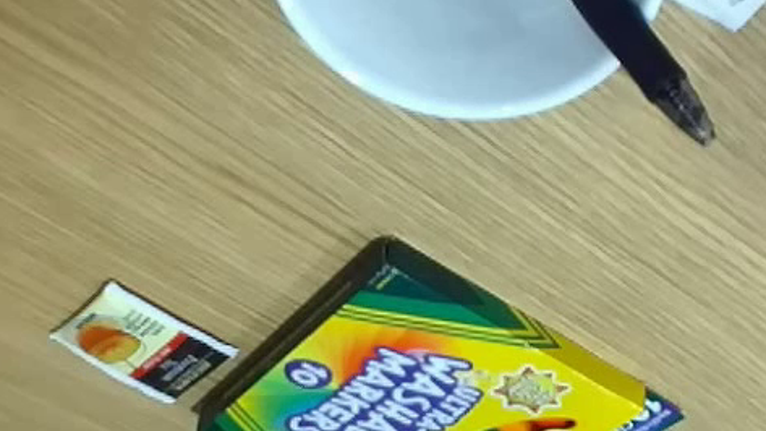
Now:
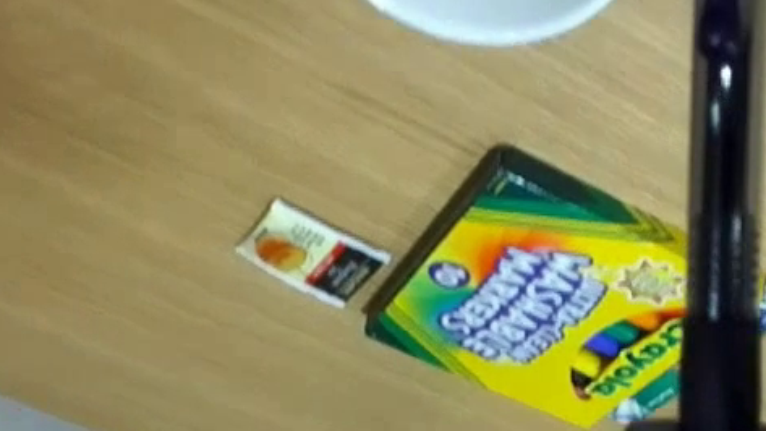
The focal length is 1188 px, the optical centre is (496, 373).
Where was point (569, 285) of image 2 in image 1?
[441, 390]
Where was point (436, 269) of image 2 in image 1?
[293, 368]
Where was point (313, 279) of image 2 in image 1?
[141, 372]
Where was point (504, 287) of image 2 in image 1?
[368, 390]
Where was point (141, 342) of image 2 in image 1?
out of view
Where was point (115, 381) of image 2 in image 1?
out of view
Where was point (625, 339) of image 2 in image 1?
out of view
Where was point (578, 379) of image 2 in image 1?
out of view
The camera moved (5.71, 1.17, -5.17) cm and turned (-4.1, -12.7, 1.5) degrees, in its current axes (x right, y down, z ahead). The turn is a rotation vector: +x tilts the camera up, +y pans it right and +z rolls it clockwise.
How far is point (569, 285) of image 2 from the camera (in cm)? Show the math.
In image 1: (441, 390)
Lens distortion: small
With the camera's turn undone = (441, 390) rotated by (4.1, 12.7, -1.5) degrees = (706, 302)
Parallax in x = 706 - 569 = 137 px
Pixels from centre = 706 - 496 = 210 px
Depth = (focal length × move right - pixels from centre × move ahead) / parallax = (1188 × 5.71 - 210 × (-5.17)) / 137 = (6783.48 - (-1085.7)) / 137 = 7869.18 / 137 = 57.4 cm
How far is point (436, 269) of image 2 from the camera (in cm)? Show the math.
In image 1: (293, 368)
Lens distortion: small
With the camera's turn undone = (293, 368) rotated by (4.1, 12.7, -1.5) degrees = (557, 285)
Parallax in x = 557 - 436 = 121 px
Pixels from centre = 557 - 496 = 61 px
Depth = (focal length × move right - pixels from centre × move ahead) / parallax = (1188 × 5.71 - 61 × (-5.17)) / 121 = (6783.48 - (-315.37)) / 121 = 7098.85 / 121 = 58.7 cm
